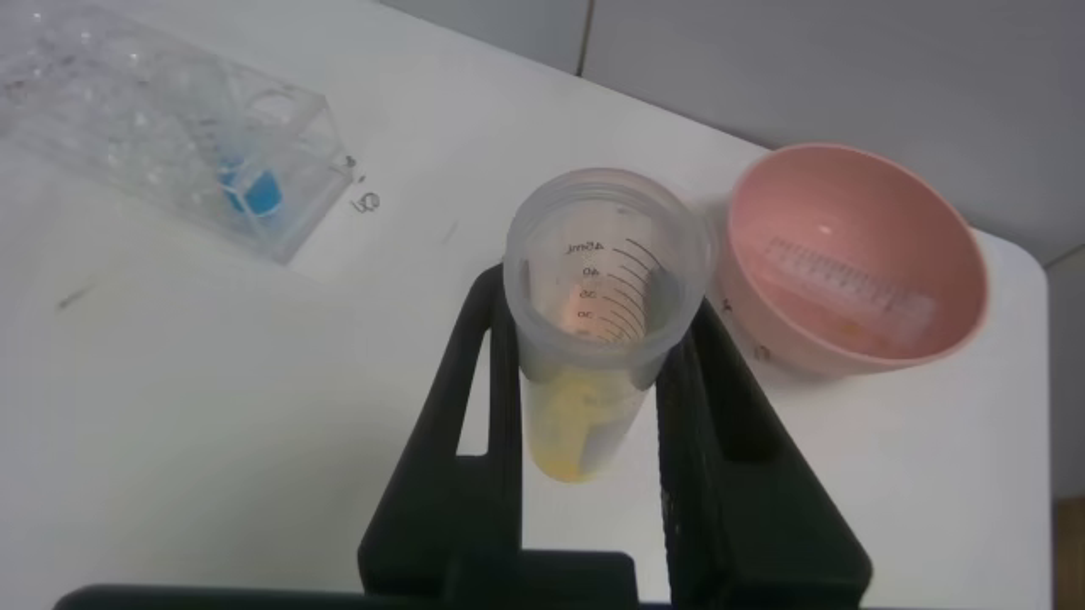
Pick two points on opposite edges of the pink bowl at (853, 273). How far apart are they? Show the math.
Real size ≈ 15.2 cm
Opposite edges: (721, 259), (980, 259)
Size in the image = 980 − 721 = 259 px
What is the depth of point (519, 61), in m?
0.463
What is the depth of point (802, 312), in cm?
36.0
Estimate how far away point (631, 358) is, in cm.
9.3
